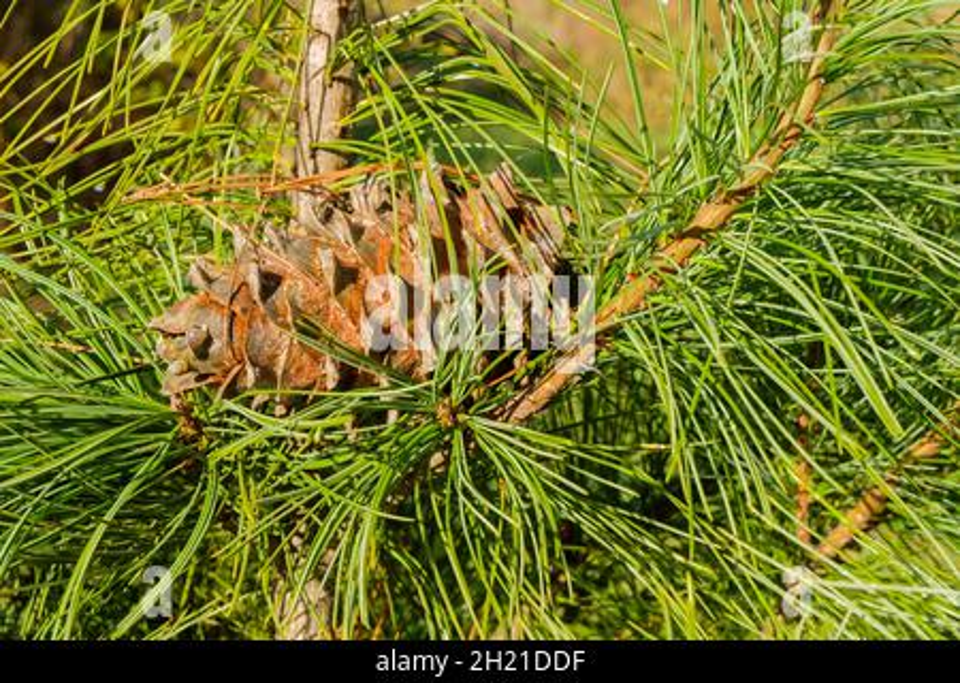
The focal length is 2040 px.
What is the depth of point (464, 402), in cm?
65.5
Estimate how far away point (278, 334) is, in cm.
61.3
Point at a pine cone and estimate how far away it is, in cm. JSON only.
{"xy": [342, 280], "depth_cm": 61.9}
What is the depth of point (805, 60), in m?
0.613
